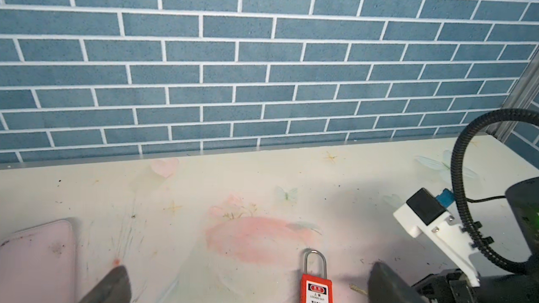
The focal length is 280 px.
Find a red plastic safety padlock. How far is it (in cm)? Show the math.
Position in the image: (315, 286)
Endpoints: (300, 287), (332, 288)
Span in pixels = √((332 − 300)² + (288 − 287)²) = 32 px
True span ≈ 4.0 cm
Distance = focal length × true span ÷ span in pixels = 280 × 4.0 ÷ 32 = 35.0 cm
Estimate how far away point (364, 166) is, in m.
0.58
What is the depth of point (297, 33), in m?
0.51
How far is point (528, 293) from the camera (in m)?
0.24
